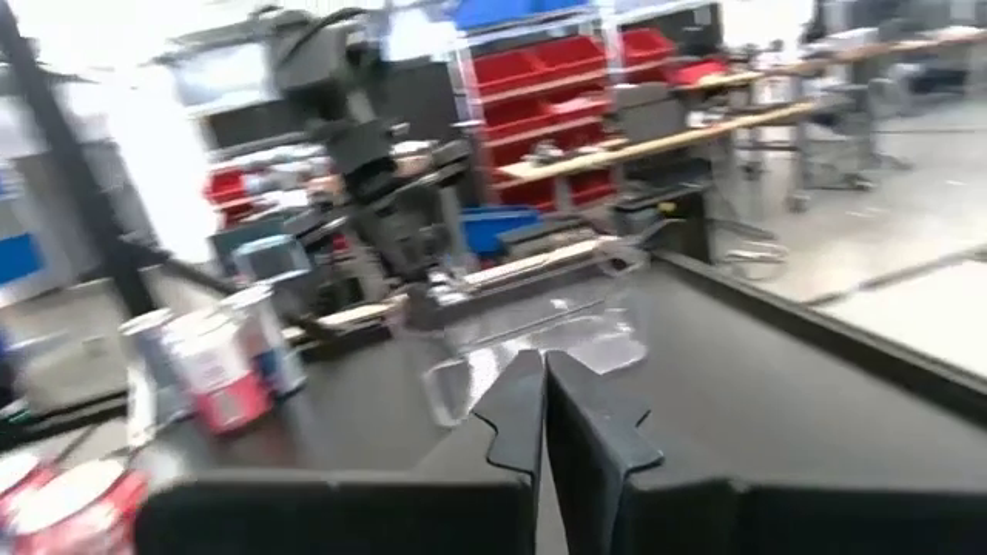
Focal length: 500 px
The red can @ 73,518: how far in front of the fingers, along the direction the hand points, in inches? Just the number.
4.4
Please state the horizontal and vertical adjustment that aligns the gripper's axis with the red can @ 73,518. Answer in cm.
24.1 to the left and 16.1 down
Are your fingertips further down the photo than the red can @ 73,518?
no
